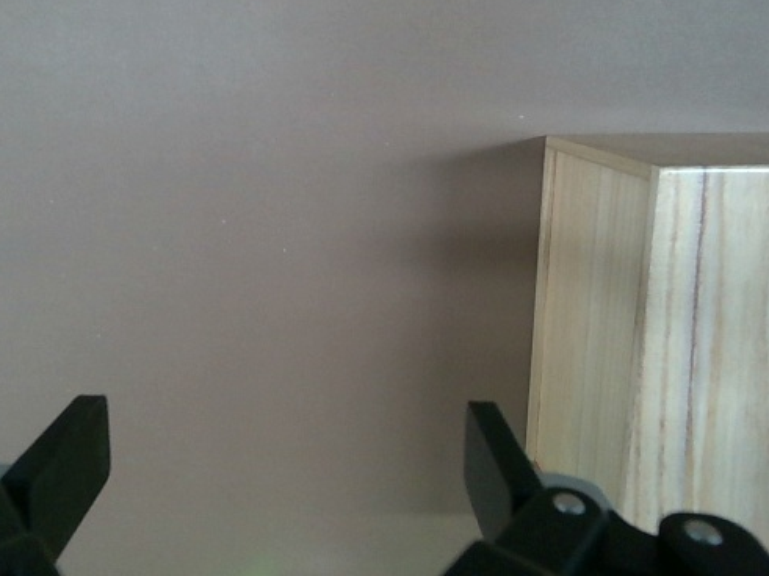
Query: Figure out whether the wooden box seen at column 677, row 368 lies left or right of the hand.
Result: right
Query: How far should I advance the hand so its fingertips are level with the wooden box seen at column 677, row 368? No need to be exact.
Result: 22 cm
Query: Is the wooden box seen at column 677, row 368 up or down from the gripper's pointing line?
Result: down
